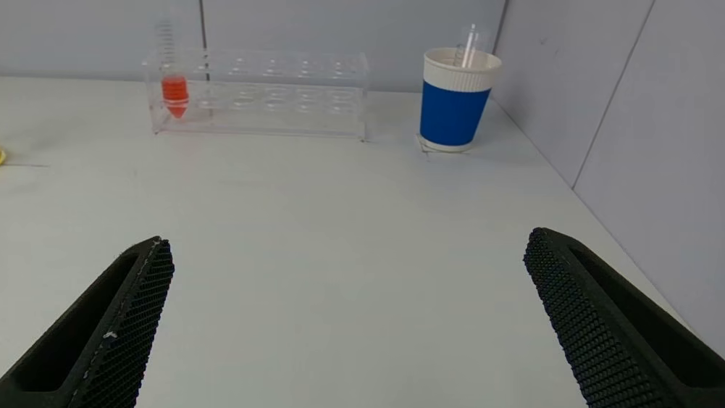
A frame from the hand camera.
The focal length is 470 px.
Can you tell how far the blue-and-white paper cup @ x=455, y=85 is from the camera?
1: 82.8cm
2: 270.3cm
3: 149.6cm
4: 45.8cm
4
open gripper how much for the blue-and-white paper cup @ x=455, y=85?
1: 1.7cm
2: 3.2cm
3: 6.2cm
3
